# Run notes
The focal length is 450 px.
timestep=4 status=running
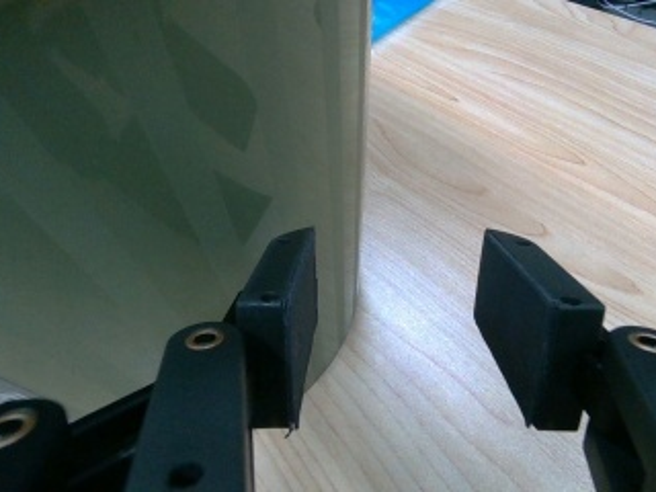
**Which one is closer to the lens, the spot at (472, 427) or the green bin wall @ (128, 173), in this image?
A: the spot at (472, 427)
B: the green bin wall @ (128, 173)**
B

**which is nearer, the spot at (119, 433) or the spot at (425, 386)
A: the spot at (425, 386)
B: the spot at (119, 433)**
B

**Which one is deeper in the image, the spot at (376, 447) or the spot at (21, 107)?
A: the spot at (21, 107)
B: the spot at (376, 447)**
B

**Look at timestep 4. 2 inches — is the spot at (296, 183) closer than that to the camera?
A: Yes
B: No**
B

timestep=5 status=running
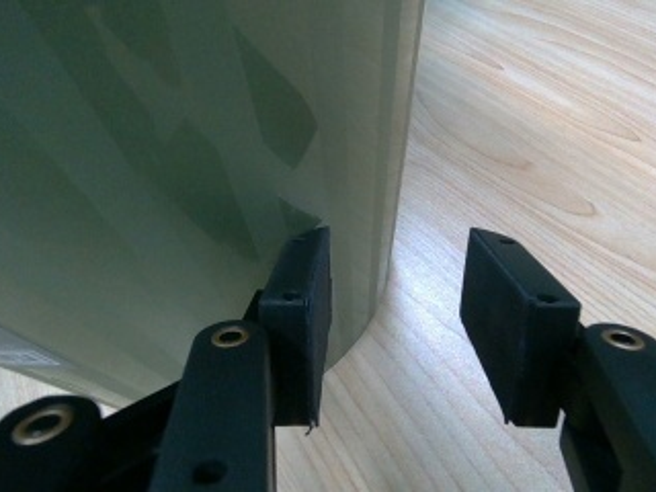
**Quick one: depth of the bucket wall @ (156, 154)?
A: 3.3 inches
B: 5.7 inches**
A

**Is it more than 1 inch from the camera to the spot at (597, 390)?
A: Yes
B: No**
A

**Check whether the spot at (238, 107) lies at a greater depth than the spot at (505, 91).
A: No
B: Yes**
A

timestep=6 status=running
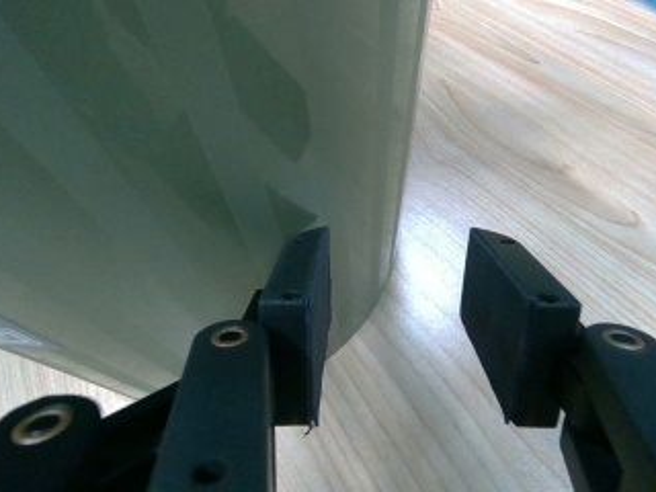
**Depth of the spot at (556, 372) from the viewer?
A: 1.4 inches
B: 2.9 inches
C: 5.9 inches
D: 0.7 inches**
B

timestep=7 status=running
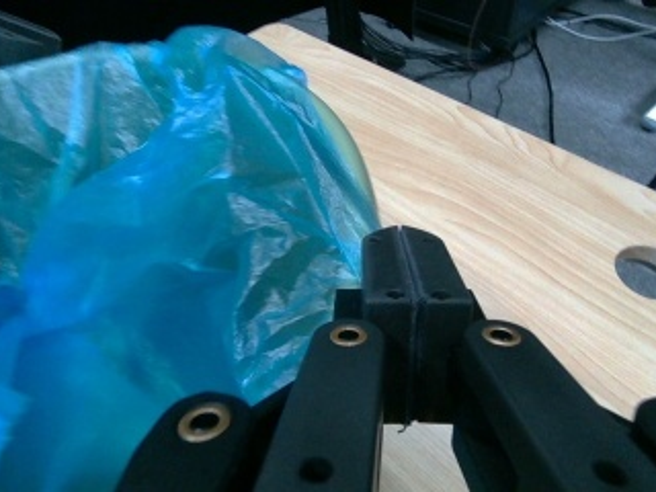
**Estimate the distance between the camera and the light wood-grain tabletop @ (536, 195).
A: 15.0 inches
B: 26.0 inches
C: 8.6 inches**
A

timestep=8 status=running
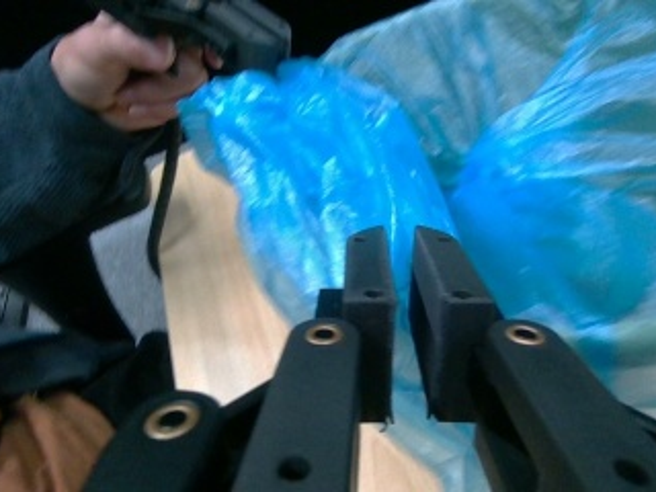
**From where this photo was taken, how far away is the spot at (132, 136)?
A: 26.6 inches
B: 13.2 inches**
B

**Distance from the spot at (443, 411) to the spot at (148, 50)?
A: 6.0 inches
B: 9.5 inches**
B

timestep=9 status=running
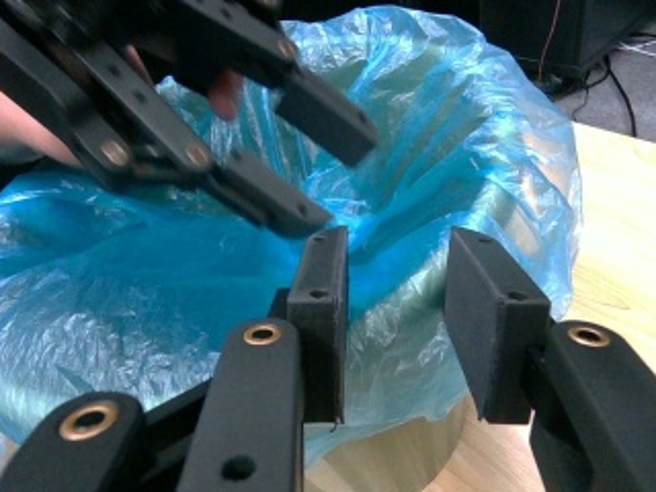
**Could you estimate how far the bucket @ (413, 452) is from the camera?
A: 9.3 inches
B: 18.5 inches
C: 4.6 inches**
A

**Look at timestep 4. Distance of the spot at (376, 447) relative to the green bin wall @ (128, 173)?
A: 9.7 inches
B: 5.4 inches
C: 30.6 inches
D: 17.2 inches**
B

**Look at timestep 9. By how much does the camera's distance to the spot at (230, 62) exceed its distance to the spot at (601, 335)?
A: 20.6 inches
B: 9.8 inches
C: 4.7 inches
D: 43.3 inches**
C

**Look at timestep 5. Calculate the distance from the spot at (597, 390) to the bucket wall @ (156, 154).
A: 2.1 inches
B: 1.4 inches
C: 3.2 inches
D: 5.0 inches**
C

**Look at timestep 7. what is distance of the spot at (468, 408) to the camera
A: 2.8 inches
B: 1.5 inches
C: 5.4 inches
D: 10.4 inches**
A

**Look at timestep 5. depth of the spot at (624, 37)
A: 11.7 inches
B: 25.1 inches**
A

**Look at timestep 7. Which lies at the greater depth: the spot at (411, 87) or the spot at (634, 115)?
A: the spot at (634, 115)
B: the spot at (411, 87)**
A

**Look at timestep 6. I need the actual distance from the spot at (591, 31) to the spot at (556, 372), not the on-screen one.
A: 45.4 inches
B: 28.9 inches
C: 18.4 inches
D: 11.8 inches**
D

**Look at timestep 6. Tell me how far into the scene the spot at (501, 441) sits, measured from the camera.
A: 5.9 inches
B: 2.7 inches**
A

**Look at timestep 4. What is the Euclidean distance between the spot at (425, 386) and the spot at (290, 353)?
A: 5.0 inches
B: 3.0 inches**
A

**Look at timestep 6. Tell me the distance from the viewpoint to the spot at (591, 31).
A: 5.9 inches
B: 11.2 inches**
B

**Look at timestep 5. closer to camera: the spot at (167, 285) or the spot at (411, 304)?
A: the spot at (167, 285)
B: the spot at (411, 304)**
A

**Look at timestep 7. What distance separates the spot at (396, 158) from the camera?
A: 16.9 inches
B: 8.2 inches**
A

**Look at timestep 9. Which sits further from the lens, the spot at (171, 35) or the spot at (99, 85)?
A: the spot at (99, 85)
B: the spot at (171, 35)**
B

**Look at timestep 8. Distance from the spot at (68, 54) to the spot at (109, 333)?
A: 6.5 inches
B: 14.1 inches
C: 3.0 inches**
B

